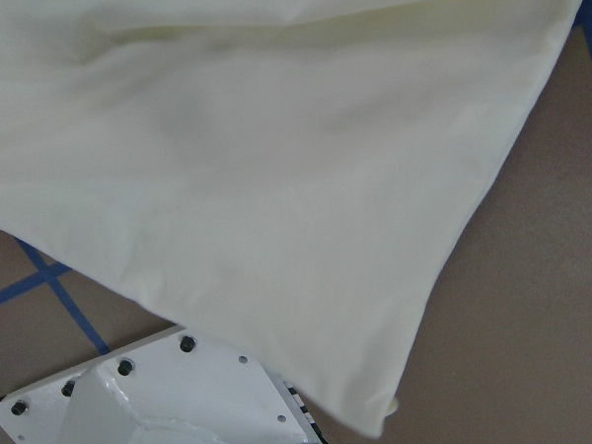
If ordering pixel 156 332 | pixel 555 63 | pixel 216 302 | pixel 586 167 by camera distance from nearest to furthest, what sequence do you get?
pixel 555 63
pixel 586 167
pixel 216 302
pixel 156 332

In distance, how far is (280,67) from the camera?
24.2 cm

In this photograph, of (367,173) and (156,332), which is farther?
(156,332)

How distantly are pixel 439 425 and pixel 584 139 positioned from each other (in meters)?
0.220

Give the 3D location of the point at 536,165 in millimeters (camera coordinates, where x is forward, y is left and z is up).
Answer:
(252, -132, 31)

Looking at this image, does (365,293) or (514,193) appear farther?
(365,293)

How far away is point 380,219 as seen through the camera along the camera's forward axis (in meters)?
0.262

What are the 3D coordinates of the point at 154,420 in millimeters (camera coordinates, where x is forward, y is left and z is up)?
(359, 112, -157)

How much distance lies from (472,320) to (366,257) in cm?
8.8

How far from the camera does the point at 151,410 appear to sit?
35.7cm

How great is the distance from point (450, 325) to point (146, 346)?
214 mm

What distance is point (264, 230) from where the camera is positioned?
269 mm

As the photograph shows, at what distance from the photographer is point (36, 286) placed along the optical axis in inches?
12.86

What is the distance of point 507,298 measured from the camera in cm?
28.9

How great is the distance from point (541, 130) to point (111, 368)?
33.1cm

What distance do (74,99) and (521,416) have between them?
0.360 meters

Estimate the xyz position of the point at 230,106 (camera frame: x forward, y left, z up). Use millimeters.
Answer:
(250, 36, 64)

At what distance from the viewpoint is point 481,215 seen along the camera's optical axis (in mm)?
266

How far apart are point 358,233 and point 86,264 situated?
0.583 ft

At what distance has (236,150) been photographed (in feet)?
0.844

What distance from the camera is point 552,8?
0.216m

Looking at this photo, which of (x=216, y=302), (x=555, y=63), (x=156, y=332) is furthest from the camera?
(x=156, y=332)

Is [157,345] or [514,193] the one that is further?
[157,345]
